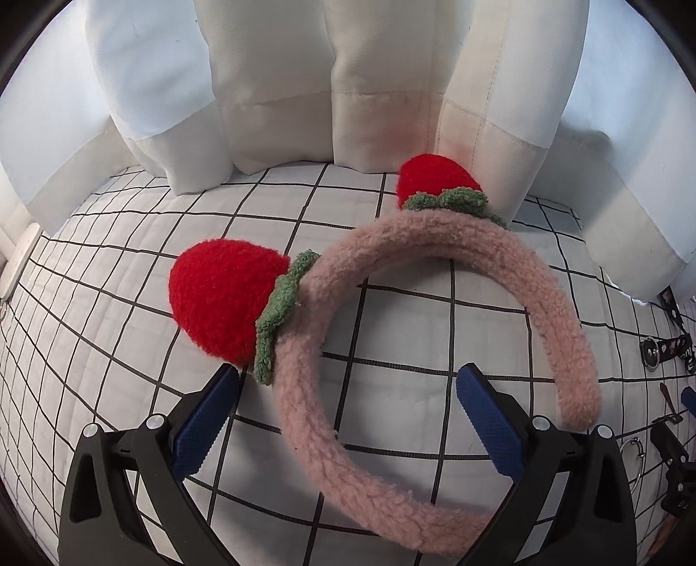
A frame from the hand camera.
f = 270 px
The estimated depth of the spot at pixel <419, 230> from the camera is 0.116 m.
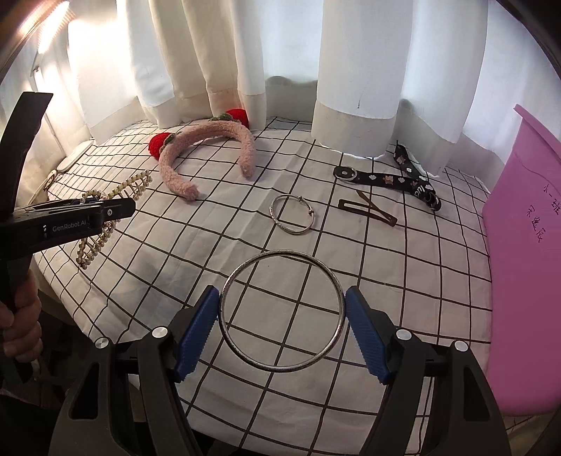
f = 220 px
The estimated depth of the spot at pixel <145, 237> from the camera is 0.222 m.
